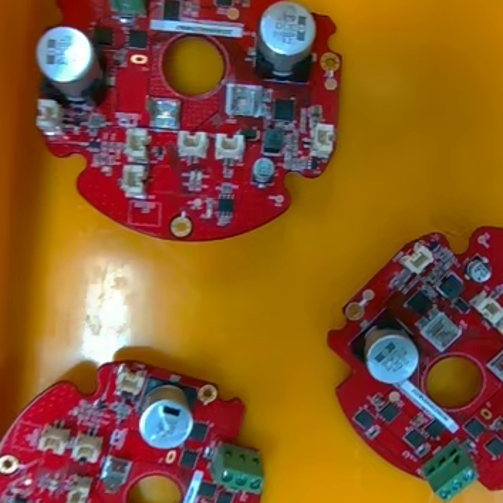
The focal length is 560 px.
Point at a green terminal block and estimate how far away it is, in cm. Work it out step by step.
Location: (452, 468)
Edge pixels: (430, 486), (469, 455)
Size in pixels = √((469 − 430)² + (486 − 455)²) = 50 px
True size ≈ 1.7 cm
Distance = focal length × true size ÷ size in pixels = 560 × 1.7 ÷ 50 = 19.0 cm
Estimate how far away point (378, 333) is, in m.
0.175
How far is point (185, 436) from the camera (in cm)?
17.3
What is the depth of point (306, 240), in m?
0.187
